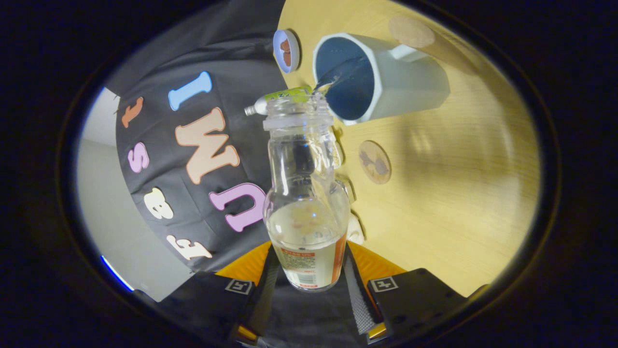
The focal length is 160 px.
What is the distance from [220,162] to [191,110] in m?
0.366

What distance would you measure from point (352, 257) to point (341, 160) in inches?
11.21

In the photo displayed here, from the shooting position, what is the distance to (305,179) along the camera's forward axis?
3.48 inches

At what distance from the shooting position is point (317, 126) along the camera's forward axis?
8.2cm

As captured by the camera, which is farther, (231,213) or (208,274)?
(231,213)

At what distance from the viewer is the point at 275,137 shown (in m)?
0.083

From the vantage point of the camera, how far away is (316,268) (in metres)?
0.102

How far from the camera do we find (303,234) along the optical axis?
90mm

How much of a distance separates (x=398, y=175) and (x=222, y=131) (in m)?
0.735

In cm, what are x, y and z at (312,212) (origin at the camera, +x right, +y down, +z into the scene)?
(-0.1, 2.1, 9.0)

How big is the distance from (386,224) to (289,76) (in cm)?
59.0

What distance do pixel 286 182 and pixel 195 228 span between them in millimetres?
1015

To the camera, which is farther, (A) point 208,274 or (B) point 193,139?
(B) point 193,139

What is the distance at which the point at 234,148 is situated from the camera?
661 millimetres

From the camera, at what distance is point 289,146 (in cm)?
8.2

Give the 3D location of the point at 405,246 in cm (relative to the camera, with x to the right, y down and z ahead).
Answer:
(18.2, 15.2, 25.2)

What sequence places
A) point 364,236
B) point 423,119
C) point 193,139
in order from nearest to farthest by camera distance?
point 423,119 → point 364,236 → point 193,139

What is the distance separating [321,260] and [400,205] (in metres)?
0.197

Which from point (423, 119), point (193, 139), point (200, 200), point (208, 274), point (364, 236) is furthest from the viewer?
point (200, 200)

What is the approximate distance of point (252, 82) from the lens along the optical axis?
0.572m

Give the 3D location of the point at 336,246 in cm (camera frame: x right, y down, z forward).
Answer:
(1.5, 5.2, 9.9)

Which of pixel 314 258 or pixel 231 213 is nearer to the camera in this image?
pixel 314 258

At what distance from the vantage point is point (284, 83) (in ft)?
1.987
